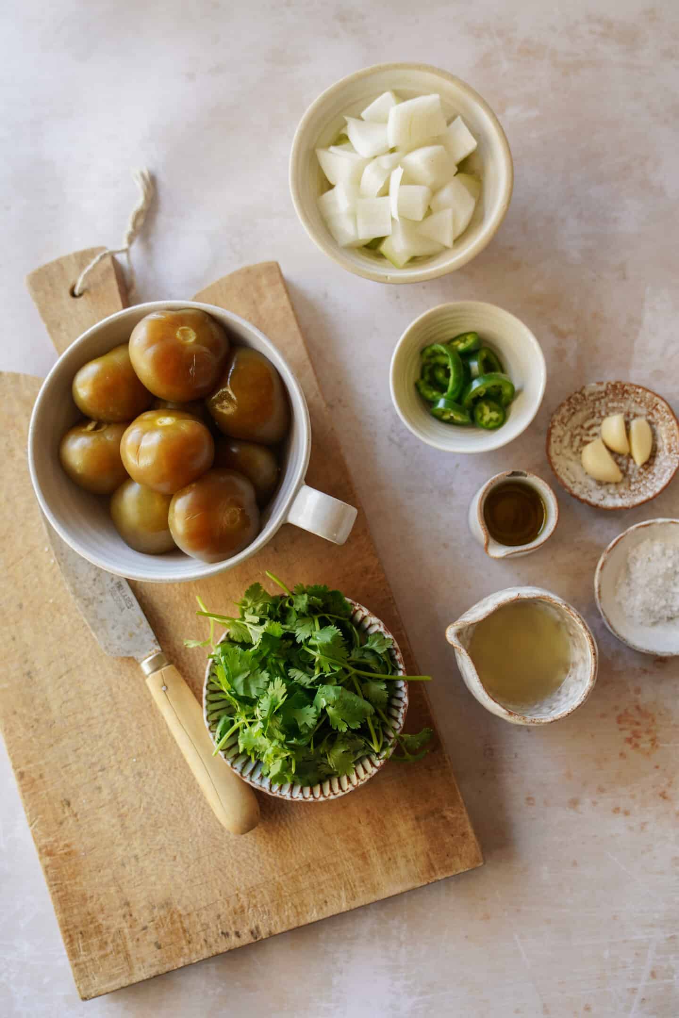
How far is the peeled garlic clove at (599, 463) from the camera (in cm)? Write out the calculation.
Edges: (589, 442), (615, 484)
Actual span ≈ 2.9 cm
Apparent span = √((615 - 589)² + (484 - 442)²) = 49 px
Focal length ≈ 1320 px
Distance = focal length · actual span / apparent span = 1320 · 2.9 / 49 = 78.1 cm
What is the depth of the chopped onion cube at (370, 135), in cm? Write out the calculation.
Edges: (348, 138), (387, 138)
Actual span ≈ 2.3 cm
Apparent span = 387 - 348 = 39 px
Distance = focal length · actual span / apparent span = 1320 · 2.3 / 39 = 77.8 cm
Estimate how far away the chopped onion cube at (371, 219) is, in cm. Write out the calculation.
Edges: (367, 197), (367, 243)
Actual span ≈ 2.6 cm
Apparent span = 243 - 197 = 46 px
Distance = focal length · actual span / apparent span = 1320 · 2.6 / 46 = 74.6 cm
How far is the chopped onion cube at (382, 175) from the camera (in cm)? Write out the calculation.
Edges: (388, 153), (372, 197)
Actual span ≈ 2.7 cm
Apparent span = √((388 - 372)² + (197 - 153)²) = 47 px
Distance = focal length · actual span / apparent span = 1320 · 2.7 / 47 = 75.8 cm
